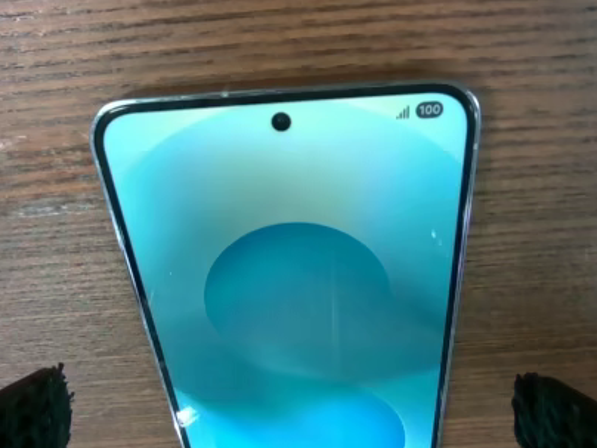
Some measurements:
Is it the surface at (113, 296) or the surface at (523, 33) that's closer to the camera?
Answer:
The surface at (523, 33).
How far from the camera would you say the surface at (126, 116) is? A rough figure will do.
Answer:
9 centimeters.
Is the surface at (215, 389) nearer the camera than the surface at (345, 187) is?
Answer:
No.
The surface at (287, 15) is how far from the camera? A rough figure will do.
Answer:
9 centimeters.
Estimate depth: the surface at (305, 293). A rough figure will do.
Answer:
10 centimeters.
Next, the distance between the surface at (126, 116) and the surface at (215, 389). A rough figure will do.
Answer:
7 centimeters.
